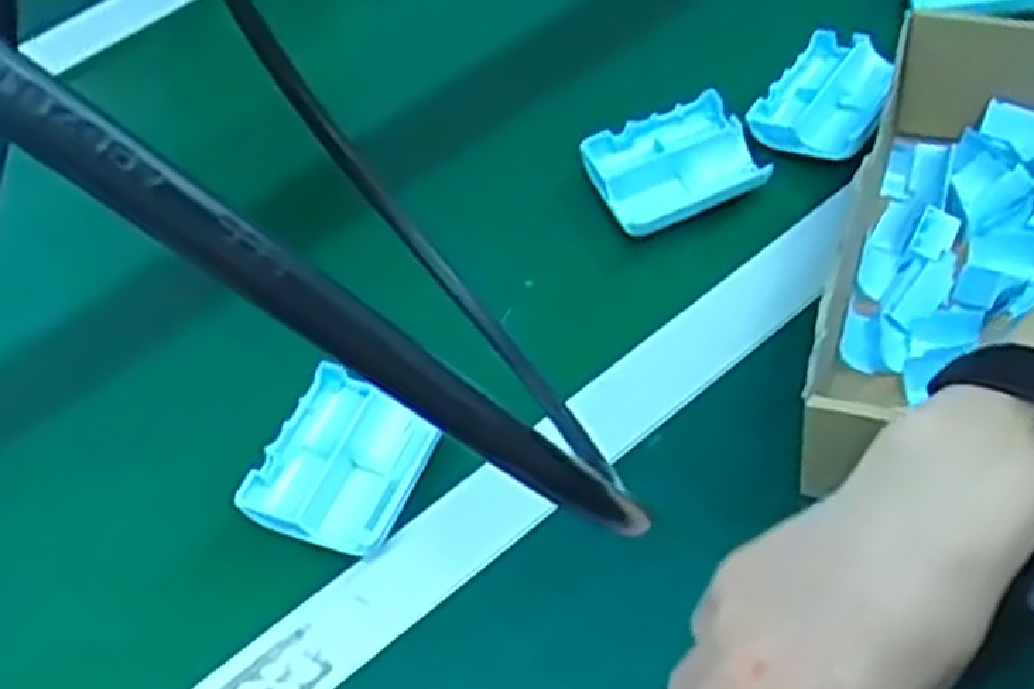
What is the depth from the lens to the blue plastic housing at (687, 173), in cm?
58.1
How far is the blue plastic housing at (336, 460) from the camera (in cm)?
50.0
